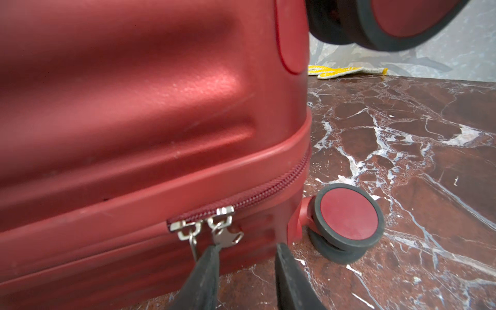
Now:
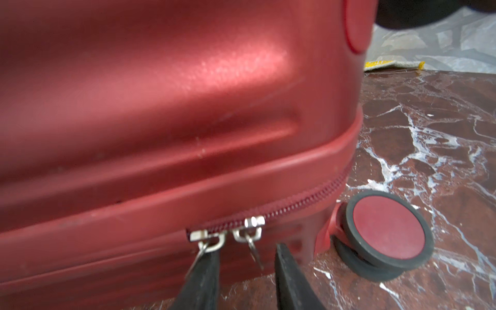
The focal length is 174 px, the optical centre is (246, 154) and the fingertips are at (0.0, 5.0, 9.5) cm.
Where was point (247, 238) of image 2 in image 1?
[219, 225]
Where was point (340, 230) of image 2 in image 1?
[311, 220]
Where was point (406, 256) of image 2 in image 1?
[362, 237]
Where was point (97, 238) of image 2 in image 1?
[83, 235]
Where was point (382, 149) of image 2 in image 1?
[350, 148]
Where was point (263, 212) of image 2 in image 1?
[233, 202]
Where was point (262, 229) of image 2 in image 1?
[234, 218]
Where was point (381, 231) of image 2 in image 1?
[343, 218]
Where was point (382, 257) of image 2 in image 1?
[343, 239]
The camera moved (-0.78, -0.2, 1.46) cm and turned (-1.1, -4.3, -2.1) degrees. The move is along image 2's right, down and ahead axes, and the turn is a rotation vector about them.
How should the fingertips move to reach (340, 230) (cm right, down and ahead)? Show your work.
Match in image 1: (311, 220)
Lens distortion: small
With the camera's turn undone = (311, 220) rotated by (1.1, 4.3, 2.1) degrees = (323, 221)
Disparity in x = 323 - 340 = -17 px
Pixels from centre = 323 - 246 = 77 px
Depth = (focal length · move right - pixels from centre · move ahead) / disparity = (174 · (-0.78) - 77 · 1.46) / (-17) = (-135.72 - 112.42) / (-17) = -248.14 / (-17) = 14.6 cm
Right of the camera ≈ 7.8 cm
Down from the camera ≈ 6.0 cm
From the fingertips = (right, down, depth) - fingertips = (7.8, 6.0, 14.6) - (0.0, 5.0, 9.5) = (7.8, 1.0, 5.1) cm
Would the fingertips close on that exact spot? no
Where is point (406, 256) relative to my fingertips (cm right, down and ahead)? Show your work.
Match in image 1: (362, 237)
Lens distortion: small
With the camera's turn undone = (362, 237) rotated by (1.1, 4.3, 2.1) degrees = (377, 242)
Disparity in x = 377 - 406 = -29 px
Pixels from centre = 377 - 246 = 131 px
Depth = (focal length · move right - pixels from centre · move ahead) / disparity = (174 · (-0.78) - 131 · 1.46) / (-29) = (-135.72 - 191.26) / (-29) = -326.98 / (-29) = 11.3 cm
Right of the camera ≈ 10.4 cm
Down from the camera ≈ 6.3 cm
From the fingertips = (right, down, depth) - fingertips = (10.4, 6.3, 11.3) - (0.0, 5.0, 9.5) = (10.4, 1.3, 1.8) cm
Would the fingertips close on that exact spot? no
